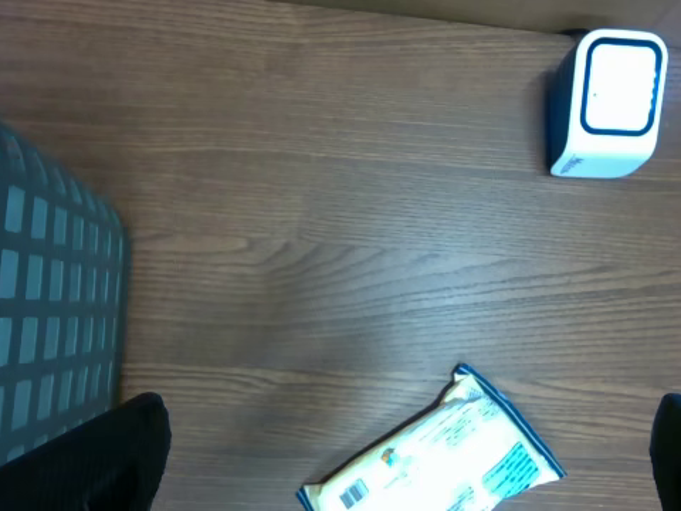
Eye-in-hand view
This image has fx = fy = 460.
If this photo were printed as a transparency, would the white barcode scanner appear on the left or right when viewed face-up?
right
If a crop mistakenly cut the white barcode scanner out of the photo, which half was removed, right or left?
right
